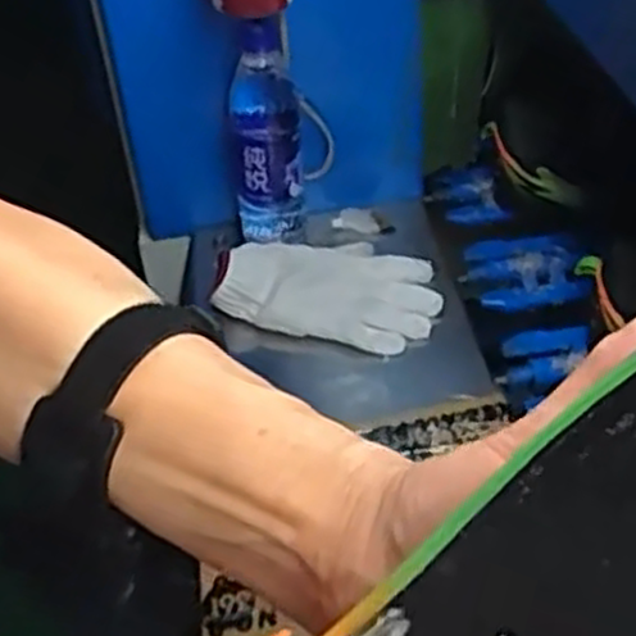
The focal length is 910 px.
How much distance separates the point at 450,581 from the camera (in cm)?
23.6

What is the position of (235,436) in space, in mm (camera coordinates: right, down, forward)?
(-24, 34, 297)

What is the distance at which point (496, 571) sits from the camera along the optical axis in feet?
0.75

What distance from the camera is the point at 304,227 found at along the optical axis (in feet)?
3.07

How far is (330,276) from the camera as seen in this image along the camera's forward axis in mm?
851

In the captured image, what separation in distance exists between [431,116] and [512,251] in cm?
16.0

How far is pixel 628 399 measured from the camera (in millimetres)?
215

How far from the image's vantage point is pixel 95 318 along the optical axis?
0.33 m

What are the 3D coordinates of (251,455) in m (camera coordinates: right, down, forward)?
(-0.018, 0.039, 0.293)

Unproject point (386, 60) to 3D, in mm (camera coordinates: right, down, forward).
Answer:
(66, -252, 870)

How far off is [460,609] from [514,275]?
681mm

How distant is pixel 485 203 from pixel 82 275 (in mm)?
702

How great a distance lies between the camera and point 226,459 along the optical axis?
0.971 feet

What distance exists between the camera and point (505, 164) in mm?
937

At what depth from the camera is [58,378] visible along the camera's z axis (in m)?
0.33
